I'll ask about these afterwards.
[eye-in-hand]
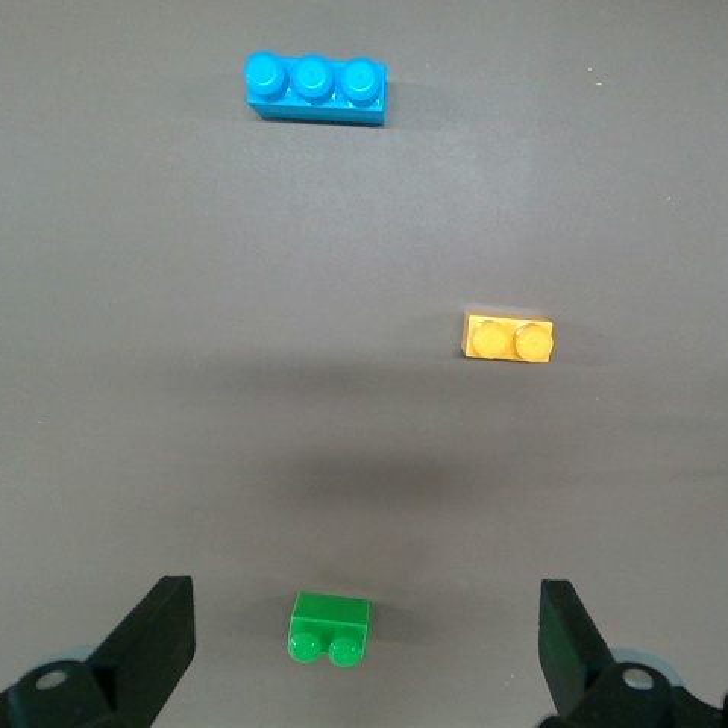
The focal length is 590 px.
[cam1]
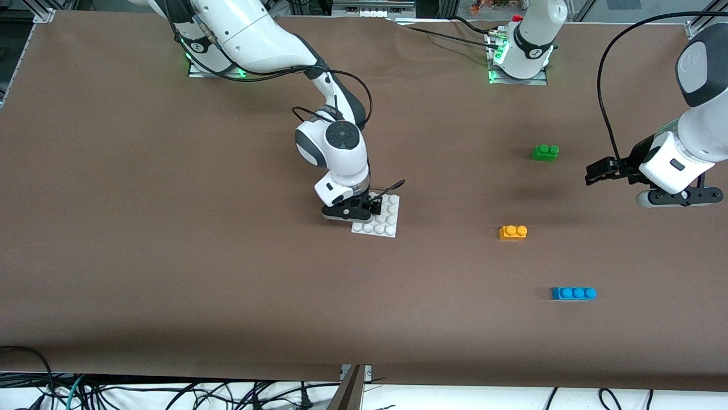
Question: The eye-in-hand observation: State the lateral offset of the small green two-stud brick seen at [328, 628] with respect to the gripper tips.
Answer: 5.3 cm left

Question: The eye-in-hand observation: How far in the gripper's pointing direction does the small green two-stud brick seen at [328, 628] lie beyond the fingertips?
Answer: roughly 29.4 cm

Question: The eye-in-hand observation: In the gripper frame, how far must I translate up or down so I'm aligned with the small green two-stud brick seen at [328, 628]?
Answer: 17.3 cm down

